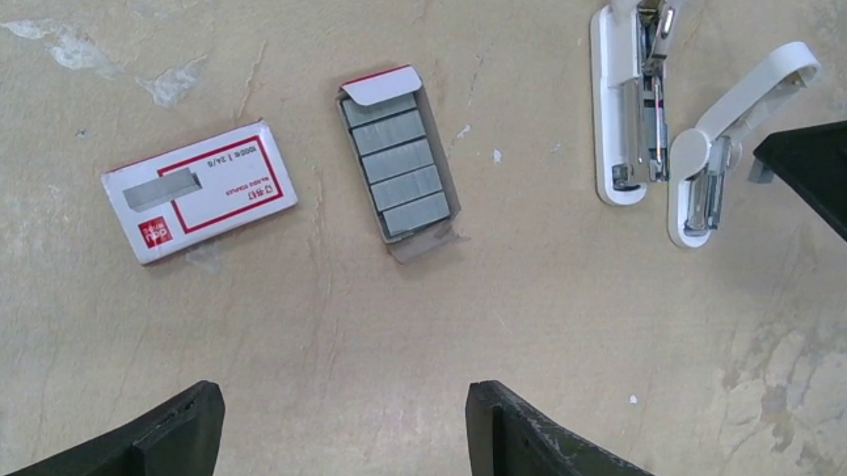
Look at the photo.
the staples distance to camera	26.1 centimeters
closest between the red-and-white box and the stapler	the red-and-white box
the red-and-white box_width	3.6 centimeters
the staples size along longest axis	8.4 centimeters
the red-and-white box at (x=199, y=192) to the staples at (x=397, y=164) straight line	9.0 centimeters
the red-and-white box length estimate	6.8 centimeters
